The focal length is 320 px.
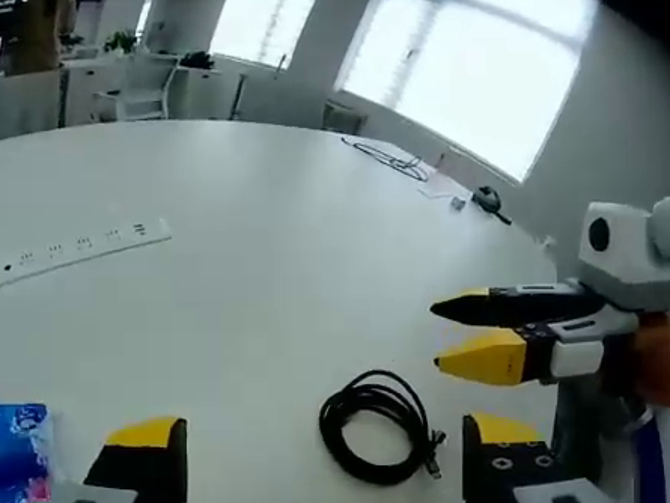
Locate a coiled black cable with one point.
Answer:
(380,428)

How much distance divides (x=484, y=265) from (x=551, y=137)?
1.58m

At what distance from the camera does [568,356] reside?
0.14m

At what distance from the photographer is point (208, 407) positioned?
226 millimetres

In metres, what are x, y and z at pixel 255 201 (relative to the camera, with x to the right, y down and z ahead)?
(-0.144, -0.094, 0.563)

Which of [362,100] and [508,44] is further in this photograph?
[362,100]

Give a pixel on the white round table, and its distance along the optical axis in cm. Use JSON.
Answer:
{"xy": [256, 285], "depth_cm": 37.7}

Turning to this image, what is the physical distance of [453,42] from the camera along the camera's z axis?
1.91 m

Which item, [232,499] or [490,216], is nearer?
[232,499]

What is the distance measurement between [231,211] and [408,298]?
318mm

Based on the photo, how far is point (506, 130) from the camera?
6.111ft

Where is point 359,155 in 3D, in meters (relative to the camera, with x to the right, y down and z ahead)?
(0.094, -0.372, 1.193)

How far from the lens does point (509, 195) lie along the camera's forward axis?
74.89 inches

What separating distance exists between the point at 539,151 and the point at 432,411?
2.06m

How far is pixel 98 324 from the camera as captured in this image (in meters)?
0.24

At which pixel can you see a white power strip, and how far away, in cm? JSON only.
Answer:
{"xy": [68, 252], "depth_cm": 28.8}

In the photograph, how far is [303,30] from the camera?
8.520 feet

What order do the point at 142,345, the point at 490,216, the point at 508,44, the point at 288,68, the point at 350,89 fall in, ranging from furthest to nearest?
the point at 288,68, the point at 350,89, the point at 508,44, the point at 490,216, the point at 142,345

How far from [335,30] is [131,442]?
3.14 metres

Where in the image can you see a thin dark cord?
(399, 164)

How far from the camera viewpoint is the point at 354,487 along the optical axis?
0.21m
